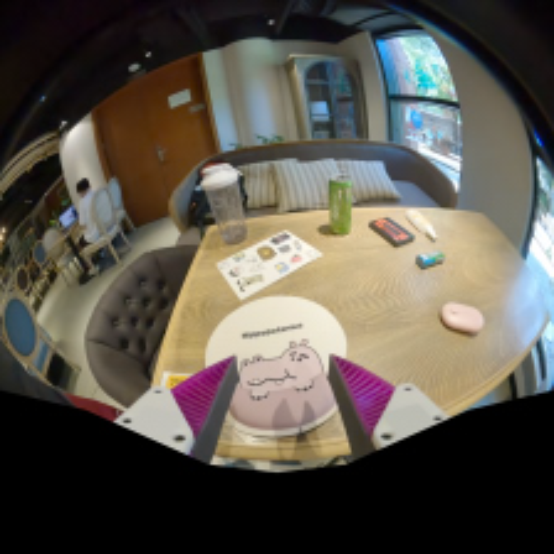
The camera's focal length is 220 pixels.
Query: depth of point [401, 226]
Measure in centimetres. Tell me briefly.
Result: Estimated at 54.9 centimeters.
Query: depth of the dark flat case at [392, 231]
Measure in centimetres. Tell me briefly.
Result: Estimated at 50.8 centimeters.
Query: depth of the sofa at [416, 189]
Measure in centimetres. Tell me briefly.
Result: Estimated at 118.8 centimeters.
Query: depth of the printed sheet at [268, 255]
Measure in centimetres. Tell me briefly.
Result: Estimated at 52.1 centimeters.
